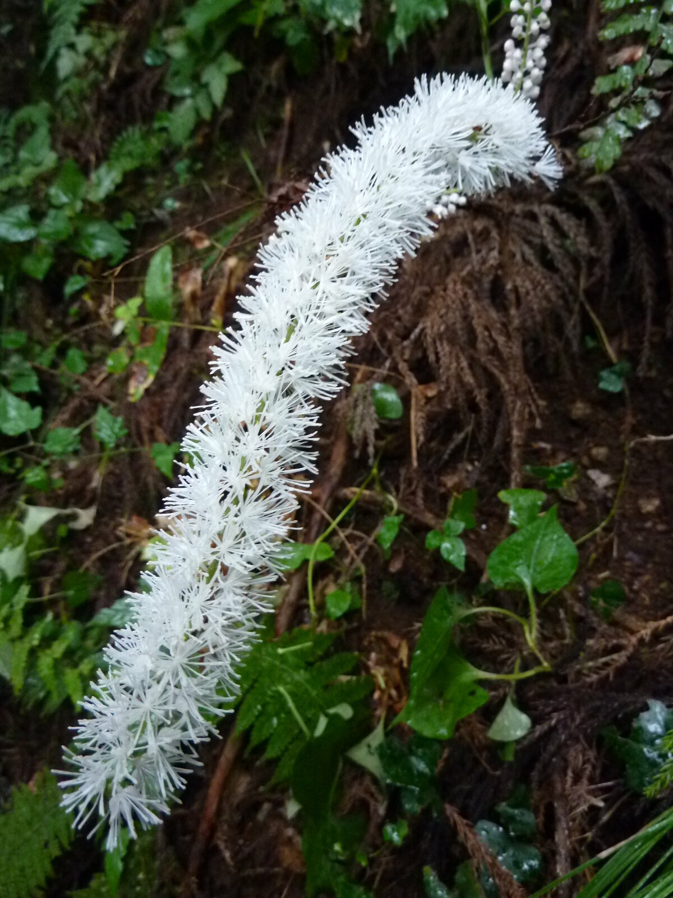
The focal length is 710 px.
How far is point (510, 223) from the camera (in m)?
0.298
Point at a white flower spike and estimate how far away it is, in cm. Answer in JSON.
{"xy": [276, 431], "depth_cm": 19.3}
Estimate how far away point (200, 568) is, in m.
0.187
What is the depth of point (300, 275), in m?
0.206
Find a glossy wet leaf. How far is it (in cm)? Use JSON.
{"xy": [441, 673], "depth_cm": 23.9}
